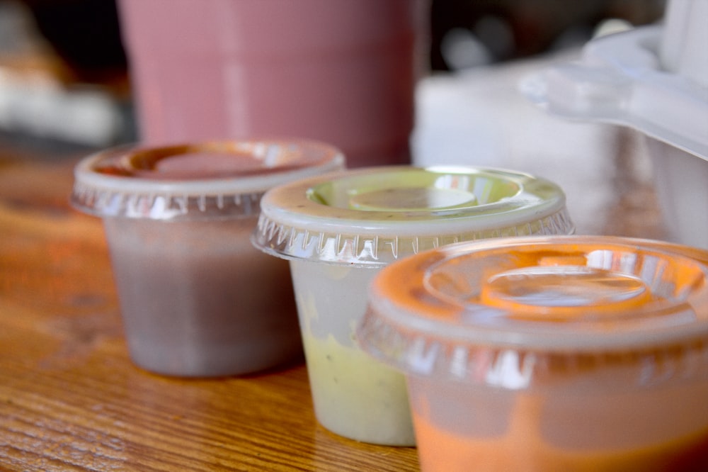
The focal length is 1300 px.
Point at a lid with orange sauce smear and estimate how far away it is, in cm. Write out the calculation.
Location: (194, 178)
Opposite edges: (73, 190), (343, 161)
Size in pixels = √((343 − 73)² + (190 − 161)²) = 272 px
True size ≈ 6.4 cm
Distance = focal length × true size ÷ size in pixels = 1300 × 6.4 ÷ 272 = 30.6 cm
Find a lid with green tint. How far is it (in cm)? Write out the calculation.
Location: (405, 211)
Opposite edges: (258, 225), (563, 200)
Size in pixels = √((563 − 258)² + (225 − 200)²) = 306 px
True size ≈ 6.3 cm
Distance = focal length × true size ÷ size in pixels = 1300 × 6.3 ÷ 306 = 26.8 cm
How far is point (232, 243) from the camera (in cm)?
30.4
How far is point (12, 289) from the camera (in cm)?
37.5
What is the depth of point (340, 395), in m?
0.28
